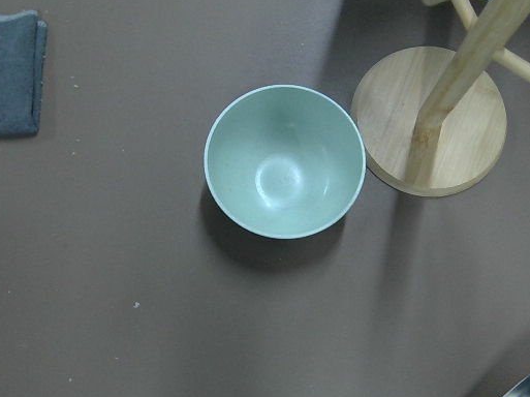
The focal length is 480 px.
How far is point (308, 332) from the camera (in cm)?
42.5
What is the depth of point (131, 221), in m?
0.440
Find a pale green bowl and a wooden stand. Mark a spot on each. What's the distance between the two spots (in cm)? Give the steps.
Pale green bowl: pixel (285, 151), depth ≈ 44.4 cm
Wooden stand: pixel (428, 110), depth ≈ 42.4 cm
Difference across the image ≈ 13.1 cm
Depth difference = 44.4 - 42.4 = 2.0 cm
Total distance = sqrt(difference across the image^2 + depth difference^2) = sqrt(13.1^2 + 2.0^2) = 13.3 cm
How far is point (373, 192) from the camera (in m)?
0.451
